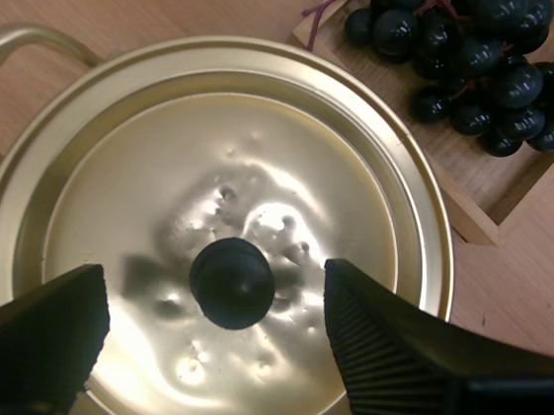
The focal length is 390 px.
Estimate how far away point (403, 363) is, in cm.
6.6
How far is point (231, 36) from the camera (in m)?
0.137
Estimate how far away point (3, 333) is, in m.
0.071
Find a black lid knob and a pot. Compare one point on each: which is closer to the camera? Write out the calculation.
Black lid knob: at (232, 287), depth ≈ 10.9 cm
Pot: at (187, 144), depth ≈ 14.0 cm
Depths: 10.9 < 14.0
Closer: black lid knob
